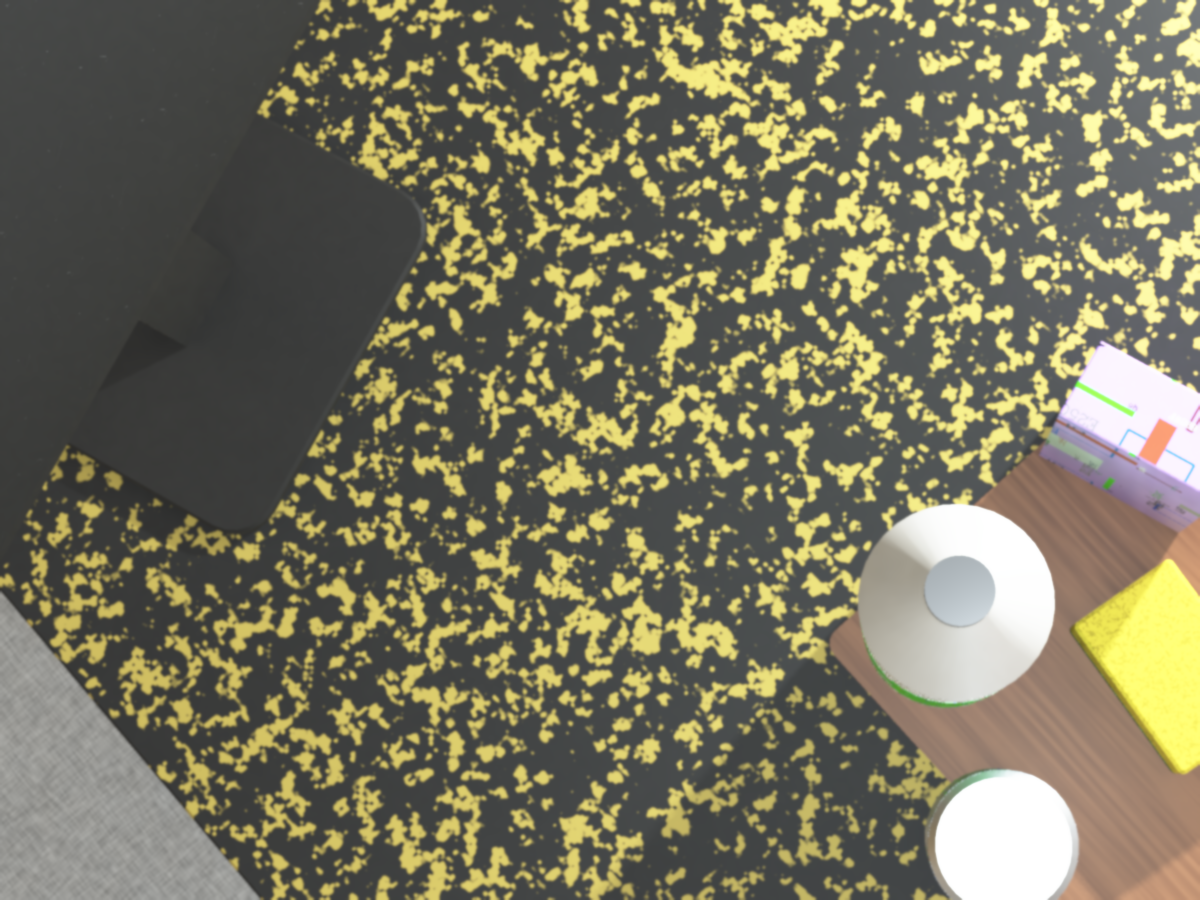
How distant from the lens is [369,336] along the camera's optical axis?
1.39m

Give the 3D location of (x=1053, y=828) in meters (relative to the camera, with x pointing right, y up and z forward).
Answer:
(0.224, -0.187, 1.211)

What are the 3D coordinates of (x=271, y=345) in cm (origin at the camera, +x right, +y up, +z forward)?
(-18.7, 5.9, 139.3)

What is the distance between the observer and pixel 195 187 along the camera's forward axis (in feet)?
4.13

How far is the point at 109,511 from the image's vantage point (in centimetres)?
140.2

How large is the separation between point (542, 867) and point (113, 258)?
41.0 cm

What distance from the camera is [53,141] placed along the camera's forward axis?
1.08m

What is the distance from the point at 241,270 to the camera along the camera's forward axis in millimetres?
1400

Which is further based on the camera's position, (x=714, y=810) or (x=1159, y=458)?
(x=714, y=810)

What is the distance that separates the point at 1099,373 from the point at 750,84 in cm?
31.0

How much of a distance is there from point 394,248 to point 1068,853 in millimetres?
502

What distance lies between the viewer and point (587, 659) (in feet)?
4.46

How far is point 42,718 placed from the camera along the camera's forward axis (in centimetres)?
222.6

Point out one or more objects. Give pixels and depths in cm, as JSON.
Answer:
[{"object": "sponge", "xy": [1152, 660], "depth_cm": 128.4}, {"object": "can", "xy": [1001, 838], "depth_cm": 121.4}]

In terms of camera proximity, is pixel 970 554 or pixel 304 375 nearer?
pixel 970 554

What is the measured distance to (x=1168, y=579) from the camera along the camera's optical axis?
1.29 m

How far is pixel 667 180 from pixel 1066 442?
0.934 ft
